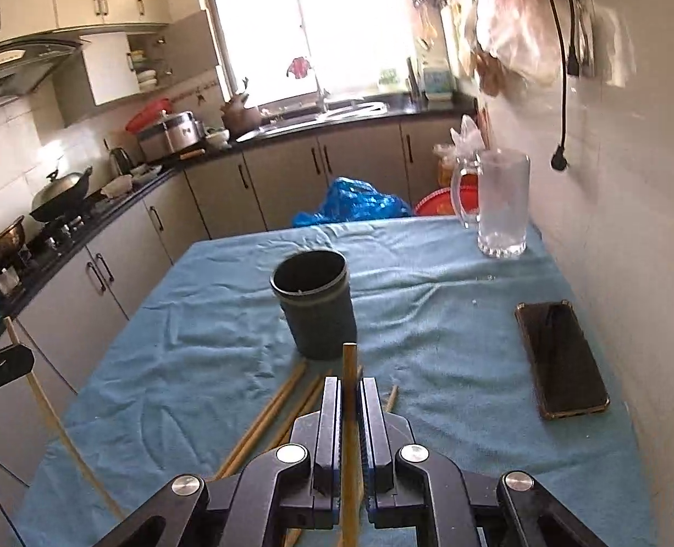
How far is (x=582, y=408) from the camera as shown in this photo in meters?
0.24

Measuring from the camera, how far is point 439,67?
58.05 inches

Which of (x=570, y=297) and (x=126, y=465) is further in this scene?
(x=570, y=297)

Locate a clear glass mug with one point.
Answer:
(498, 211)

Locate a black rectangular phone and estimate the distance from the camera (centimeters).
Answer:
(562,358), 29.1 centimeters

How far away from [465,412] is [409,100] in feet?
5.79

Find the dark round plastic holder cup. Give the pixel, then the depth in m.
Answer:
[316,305], 0.327 m

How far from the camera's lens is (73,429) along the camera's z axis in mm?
325

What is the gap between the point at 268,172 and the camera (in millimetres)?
1536

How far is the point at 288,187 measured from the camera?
1.57 m

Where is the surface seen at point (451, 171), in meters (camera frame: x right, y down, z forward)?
(0.420, -0.385, 1.166)

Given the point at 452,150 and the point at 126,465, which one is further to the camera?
the point at 452,150

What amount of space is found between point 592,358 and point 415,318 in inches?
8.64

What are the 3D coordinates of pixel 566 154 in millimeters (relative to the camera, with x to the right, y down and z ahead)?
(467, -255, 545)

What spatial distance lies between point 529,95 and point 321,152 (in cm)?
96.1

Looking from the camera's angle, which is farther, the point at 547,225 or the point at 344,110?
the point at 344,110

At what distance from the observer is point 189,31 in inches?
61.70

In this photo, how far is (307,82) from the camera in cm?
182.1

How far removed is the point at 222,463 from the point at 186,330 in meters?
0.24

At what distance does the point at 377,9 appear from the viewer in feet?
4.92
